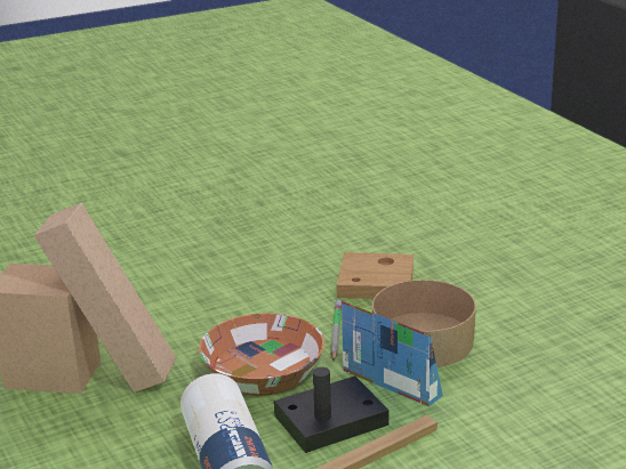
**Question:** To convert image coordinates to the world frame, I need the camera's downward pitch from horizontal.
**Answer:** Approximately 26°.

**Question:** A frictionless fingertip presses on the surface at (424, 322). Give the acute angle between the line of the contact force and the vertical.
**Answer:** Approximately 0°.

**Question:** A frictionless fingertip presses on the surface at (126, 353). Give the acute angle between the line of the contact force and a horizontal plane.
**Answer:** Approximately 0°.

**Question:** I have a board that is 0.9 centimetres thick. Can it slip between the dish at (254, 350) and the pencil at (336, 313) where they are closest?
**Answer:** Yes.

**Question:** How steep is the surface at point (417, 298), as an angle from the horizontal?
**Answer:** Approximately 89°.

